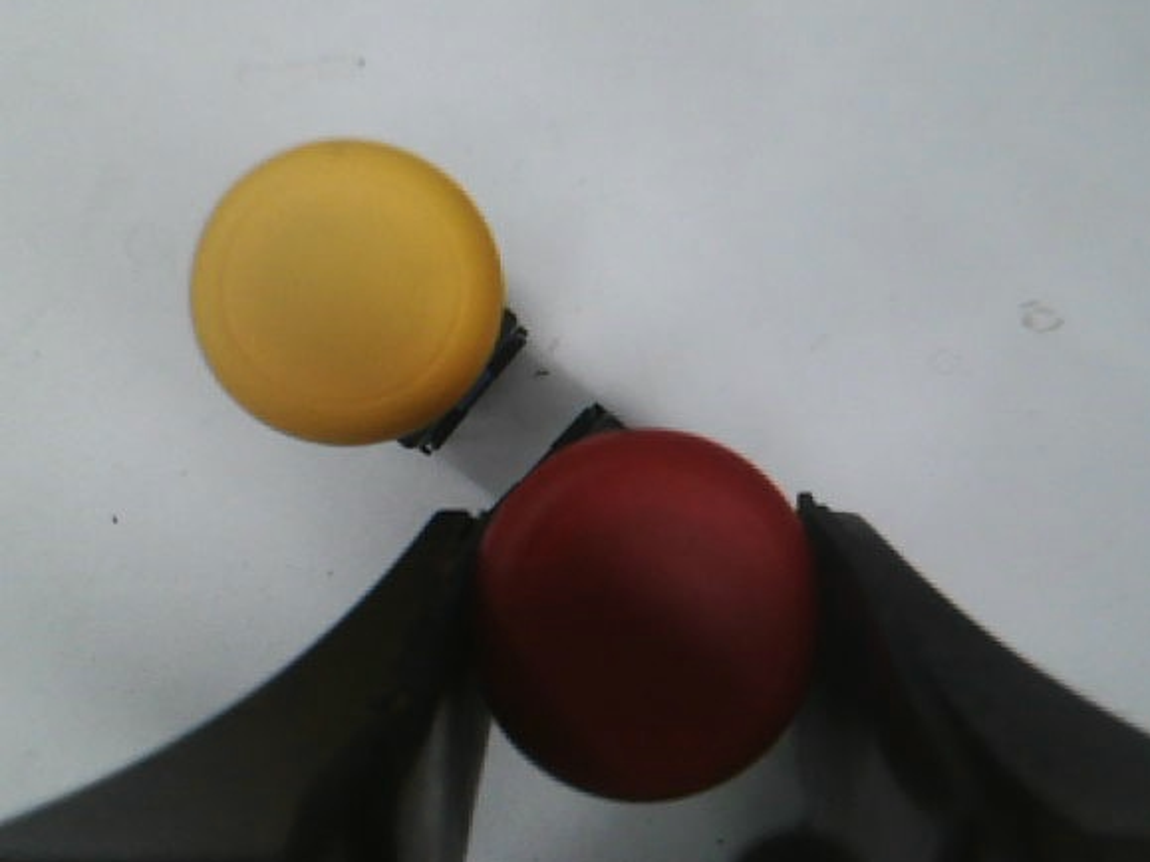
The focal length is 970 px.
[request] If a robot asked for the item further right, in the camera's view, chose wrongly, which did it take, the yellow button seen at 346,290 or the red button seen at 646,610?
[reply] The yellow button.
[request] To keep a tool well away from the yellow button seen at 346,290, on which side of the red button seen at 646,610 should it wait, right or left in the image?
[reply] Right.
